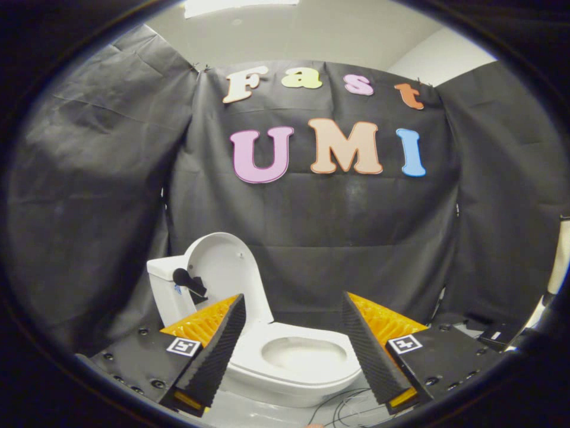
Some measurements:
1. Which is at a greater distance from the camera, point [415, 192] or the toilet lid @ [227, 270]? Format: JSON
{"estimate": "point [415, 192]"}
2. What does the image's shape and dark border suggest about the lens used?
The curved view with black corners suggests a wide-angle fisheye lens.
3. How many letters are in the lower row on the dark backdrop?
Three
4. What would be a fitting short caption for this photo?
Robot gripper facing an open toilet
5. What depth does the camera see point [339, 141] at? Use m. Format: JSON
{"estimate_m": 0.803}
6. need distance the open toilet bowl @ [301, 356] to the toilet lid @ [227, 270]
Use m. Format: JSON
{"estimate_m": 0.413}
